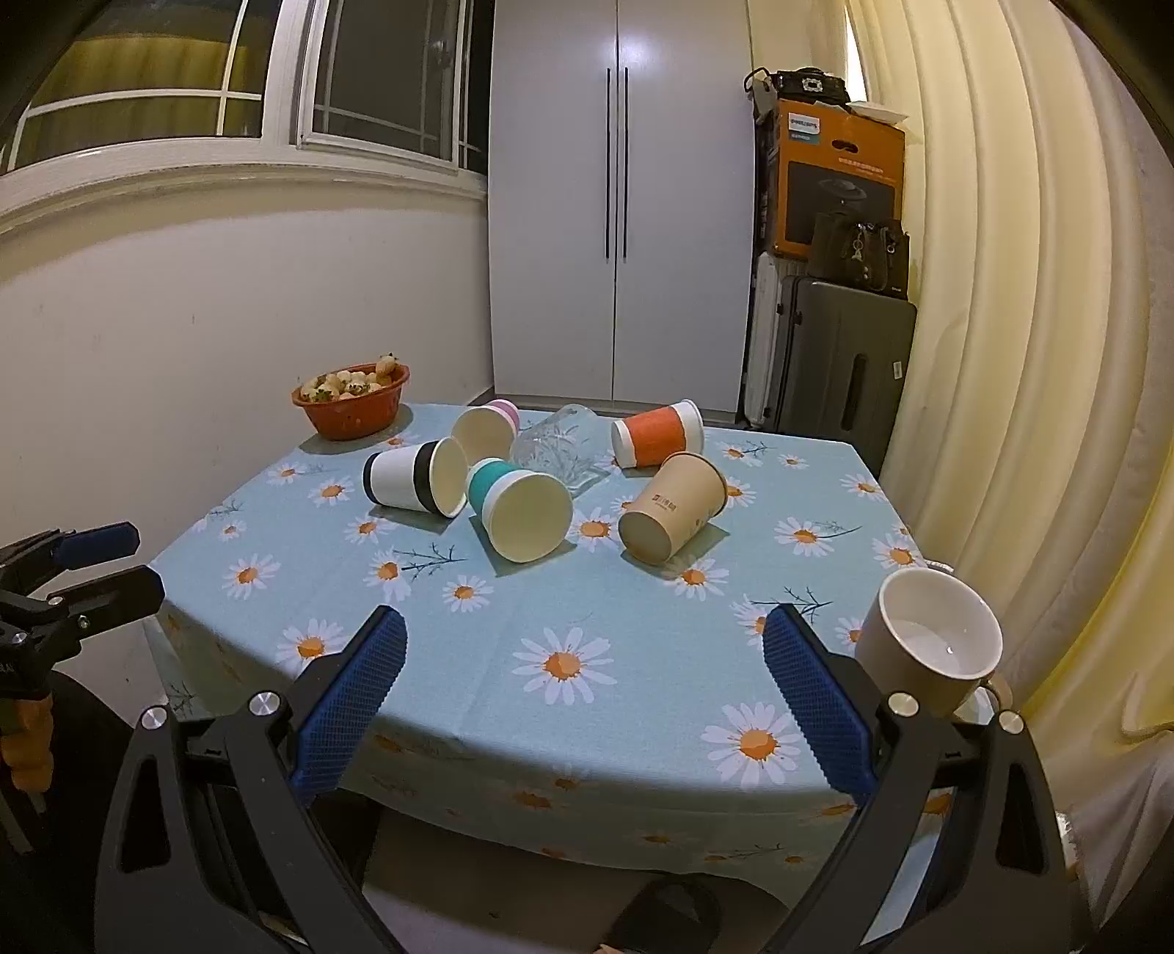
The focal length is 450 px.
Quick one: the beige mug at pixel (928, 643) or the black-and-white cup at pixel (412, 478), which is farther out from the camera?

The black-and-white cup

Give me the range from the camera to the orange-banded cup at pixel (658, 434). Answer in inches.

19.1 in

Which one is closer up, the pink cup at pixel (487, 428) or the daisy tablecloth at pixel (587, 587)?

The daisy tablecloth

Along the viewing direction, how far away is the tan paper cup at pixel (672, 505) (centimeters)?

34.9 cm

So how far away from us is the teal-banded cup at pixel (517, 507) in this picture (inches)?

13.7 in

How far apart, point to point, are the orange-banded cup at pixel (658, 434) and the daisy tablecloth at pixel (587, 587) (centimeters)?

21.0 cm

